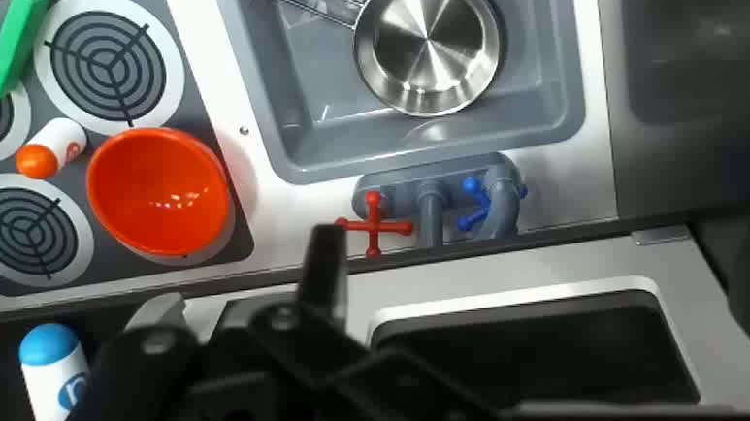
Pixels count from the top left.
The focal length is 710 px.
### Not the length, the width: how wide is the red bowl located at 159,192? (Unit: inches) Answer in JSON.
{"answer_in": 4.4}

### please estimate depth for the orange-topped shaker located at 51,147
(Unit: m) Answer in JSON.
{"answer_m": 0.543}

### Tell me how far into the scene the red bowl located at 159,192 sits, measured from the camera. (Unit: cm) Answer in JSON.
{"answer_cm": 57.9}

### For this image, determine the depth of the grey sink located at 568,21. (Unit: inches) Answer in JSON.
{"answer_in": 20.4}

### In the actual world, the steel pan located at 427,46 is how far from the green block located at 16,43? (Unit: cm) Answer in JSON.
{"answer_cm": 31.0}

